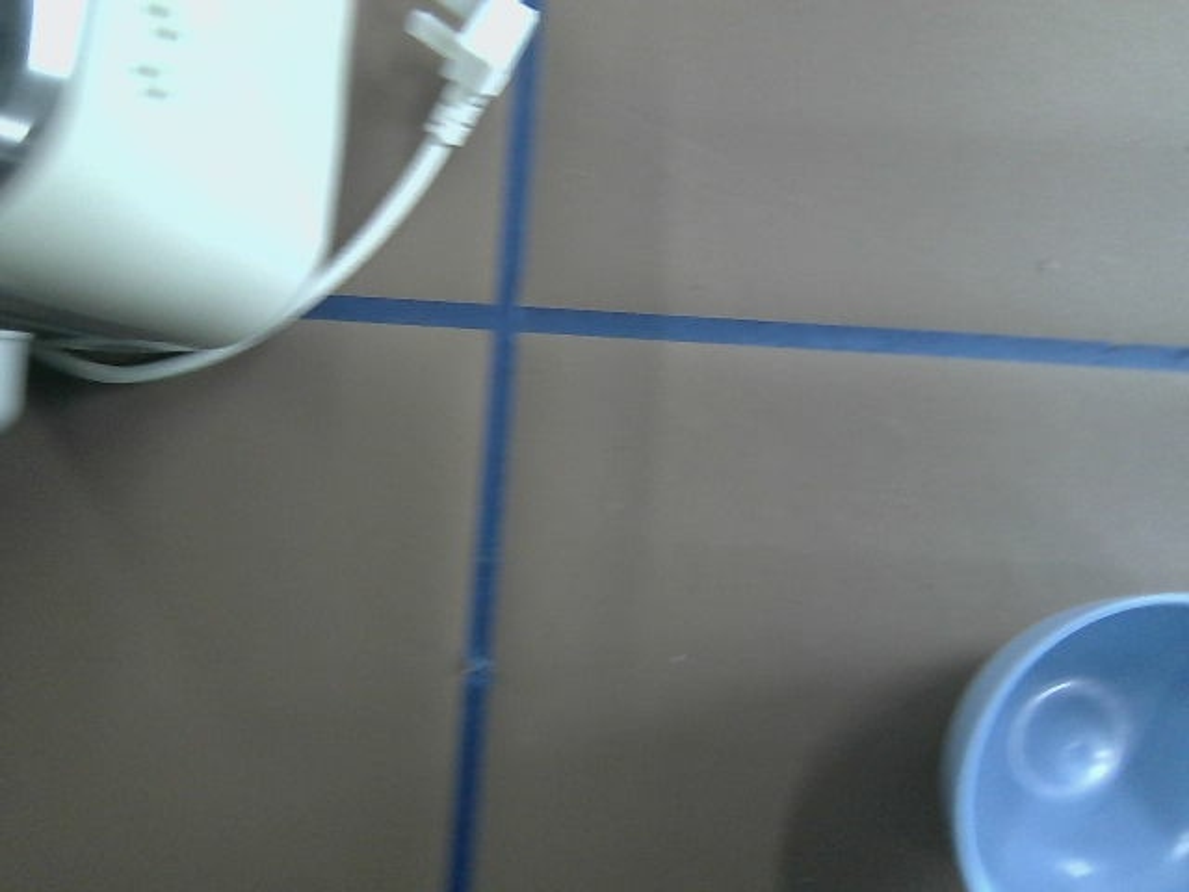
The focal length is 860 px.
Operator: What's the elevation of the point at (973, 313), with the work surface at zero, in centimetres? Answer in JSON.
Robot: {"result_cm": 0.0}
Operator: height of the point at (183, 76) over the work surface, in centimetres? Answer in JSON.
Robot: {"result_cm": 12.0}
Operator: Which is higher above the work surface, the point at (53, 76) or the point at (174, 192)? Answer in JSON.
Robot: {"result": "point at (53, 76)"}
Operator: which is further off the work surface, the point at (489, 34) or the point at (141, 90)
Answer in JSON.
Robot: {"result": "point at (141, 90)"}
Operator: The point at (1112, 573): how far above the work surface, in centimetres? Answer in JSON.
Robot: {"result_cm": 0.0}
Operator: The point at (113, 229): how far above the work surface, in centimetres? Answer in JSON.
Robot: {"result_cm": 12.9}
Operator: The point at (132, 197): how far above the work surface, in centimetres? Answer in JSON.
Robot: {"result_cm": 12.9}
